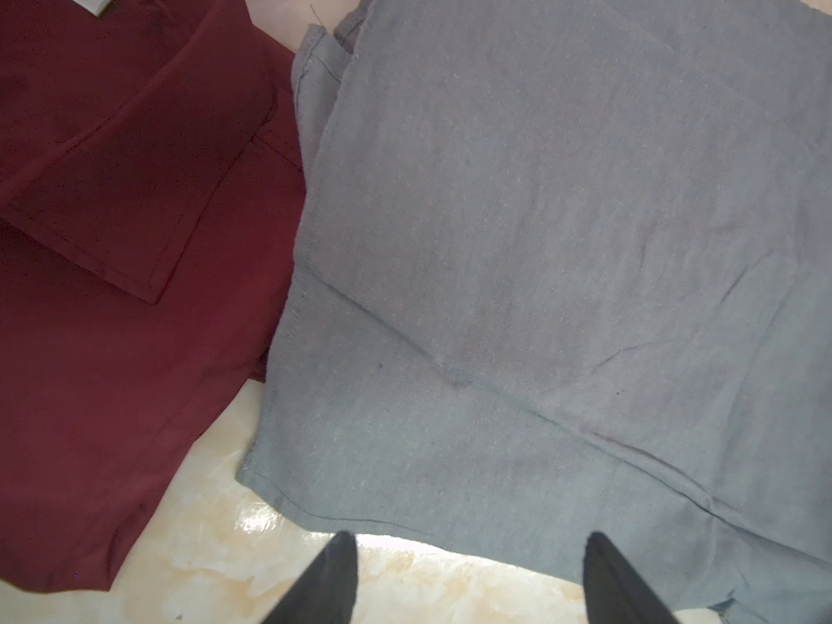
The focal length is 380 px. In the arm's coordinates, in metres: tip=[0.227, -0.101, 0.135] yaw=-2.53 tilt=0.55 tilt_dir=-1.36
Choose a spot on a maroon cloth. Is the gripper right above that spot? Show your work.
Maroon cloth: pixel (121, 182)
Spot straight below the gripper: (411, 443)
Error right in the picture ~ -0.122 m
Error up in the picture ~ 0.113 m
Picture right, in the arm's axes = (cos(yaw), sin(yaw)) = (cos(-2.53), sin(-2.53)) = (-0.819, -0.574)
Picture up, in the arm's axes = (-sin(yaw), cos(yaw)) = (0.574, -0.819)
Move = error right * picture right + error up * picture up = -0.122 * (-0.819, -0.574) + 0.113 * (0.574, -0.819) = (0.165, -0.023) m
New position = tip + move = (0.227, -0.101) + (0.165, -0.023) = (0.392, -0.124) m
Distance to move = sqrt(0.165**2 + (-0.023)**2) = 0.167 m
Lined up (within 0.02 m)? 0.167 >= 0.02, so no
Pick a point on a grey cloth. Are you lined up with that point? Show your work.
Grey cloth: pixel (656, 304)
Spot straight below the gripper: (411, 443)
Error right in the picture ~ 0.159 m
Error up in the picture ~ 0.079 m
Picture right, in the arm's axes = (cos(yaw), sin(yaw)) = (cos(-2.53), sin(-2.53)) = (-0.819, -0.574)
Picture up, in the arm's axes = (-sin(yaw), cos(yaw)) = (0.574, -0.819)
Move = error right * picture right + error up * picture up = 0.159 * (-0.819, -0.574) + 0.079 * (0.574, -0.819) = (-0.085, -0.156) m
New position = tip + move = (0.227, -0.101) + (-0.085, -0.156) = (0.142, -0.257) m
Distance to move = sqrt((-0.085)**2 + (-0.156)**2) = 0.178 m
Lined up (within 0.02 m)? 0.178 >= 0.02, so no
